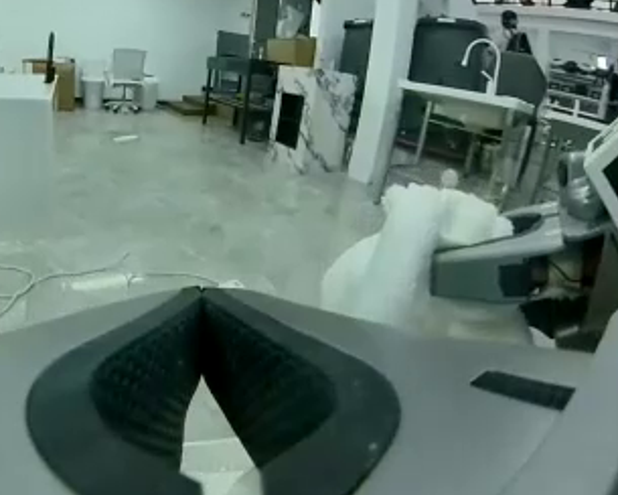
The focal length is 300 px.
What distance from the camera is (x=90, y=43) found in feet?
9.659

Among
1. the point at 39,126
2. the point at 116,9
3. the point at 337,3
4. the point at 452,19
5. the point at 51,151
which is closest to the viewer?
the point at 39,126

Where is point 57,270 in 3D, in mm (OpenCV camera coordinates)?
(-795, 136, 817)

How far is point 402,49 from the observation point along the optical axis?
2047 mm

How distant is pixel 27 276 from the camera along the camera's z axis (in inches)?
29.04

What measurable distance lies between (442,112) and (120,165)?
7.198 ft

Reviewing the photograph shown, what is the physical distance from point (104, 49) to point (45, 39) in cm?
92.1

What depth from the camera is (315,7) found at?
3435 mm

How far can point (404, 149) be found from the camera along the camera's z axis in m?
2.364

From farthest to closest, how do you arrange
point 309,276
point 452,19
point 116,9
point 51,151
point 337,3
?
point 116,9, point 337,3, point 452,19, point 309,276, point 51,151

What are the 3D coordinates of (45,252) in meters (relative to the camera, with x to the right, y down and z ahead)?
(-0.902, 0.086, 0.852)

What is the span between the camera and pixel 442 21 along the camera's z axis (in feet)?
6.293

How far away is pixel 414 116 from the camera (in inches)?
91.76

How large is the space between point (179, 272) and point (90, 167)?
1188 millimetres

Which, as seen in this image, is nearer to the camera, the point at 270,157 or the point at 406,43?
the point at 406,43

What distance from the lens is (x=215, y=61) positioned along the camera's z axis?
290.5 cm

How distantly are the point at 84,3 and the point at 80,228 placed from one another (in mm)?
4175

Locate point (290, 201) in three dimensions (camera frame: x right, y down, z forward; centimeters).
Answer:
(-10.0, -26.0, 182.2)

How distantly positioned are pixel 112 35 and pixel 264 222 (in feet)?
13.675

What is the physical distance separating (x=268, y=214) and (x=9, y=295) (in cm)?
121.5

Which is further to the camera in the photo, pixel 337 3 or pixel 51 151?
pixel 337 3

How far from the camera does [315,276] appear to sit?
1229mm

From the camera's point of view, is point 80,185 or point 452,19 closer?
point 80,185
